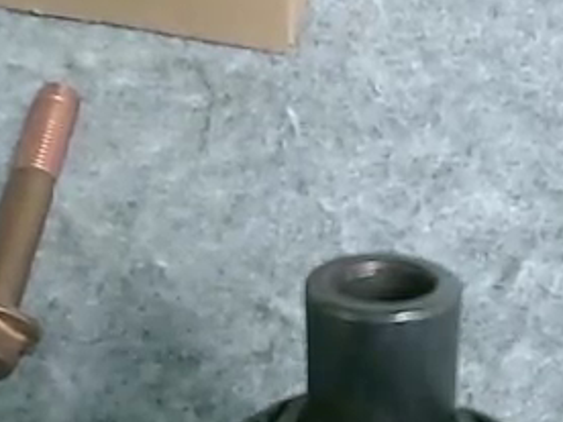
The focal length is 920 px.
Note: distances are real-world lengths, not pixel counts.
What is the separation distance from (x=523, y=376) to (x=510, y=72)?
8.8 cm

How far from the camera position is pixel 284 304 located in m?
0.201

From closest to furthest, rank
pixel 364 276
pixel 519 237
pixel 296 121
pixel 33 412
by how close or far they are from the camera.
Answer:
pixel 364 276 → pixel 33 412 → pixel 519 237 → pixel 296 121

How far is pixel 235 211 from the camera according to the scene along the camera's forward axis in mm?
215

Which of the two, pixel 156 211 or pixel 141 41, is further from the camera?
pixel 141 41

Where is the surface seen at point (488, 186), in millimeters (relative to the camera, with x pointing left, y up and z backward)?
(-50, 6, -218)

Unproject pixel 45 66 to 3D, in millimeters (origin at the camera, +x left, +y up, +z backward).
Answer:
(57, 35, -242)

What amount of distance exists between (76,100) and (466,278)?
101 mm

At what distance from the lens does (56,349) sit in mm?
196

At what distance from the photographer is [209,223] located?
0.213m

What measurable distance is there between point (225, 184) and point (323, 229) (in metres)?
0.026

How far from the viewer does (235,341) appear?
196 mm

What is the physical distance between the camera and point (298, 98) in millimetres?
235

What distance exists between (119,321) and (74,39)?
8.4cm

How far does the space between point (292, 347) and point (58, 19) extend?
113 mm

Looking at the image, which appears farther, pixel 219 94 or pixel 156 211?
pixel 219 94

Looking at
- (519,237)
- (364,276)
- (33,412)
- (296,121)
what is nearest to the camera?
(364,276)

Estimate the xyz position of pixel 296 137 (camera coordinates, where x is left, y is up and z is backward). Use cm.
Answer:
(-0.4, 1.8, -22.8)

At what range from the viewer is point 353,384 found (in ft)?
0.355

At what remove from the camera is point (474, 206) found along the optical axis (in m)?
0.215

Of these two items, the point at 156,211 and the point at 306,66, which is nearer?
the point at 156,211

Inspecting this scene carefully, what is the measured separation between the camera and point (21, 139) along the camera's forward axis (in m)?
0.223

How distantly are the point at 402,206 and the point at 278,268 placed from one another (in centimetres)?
3.3
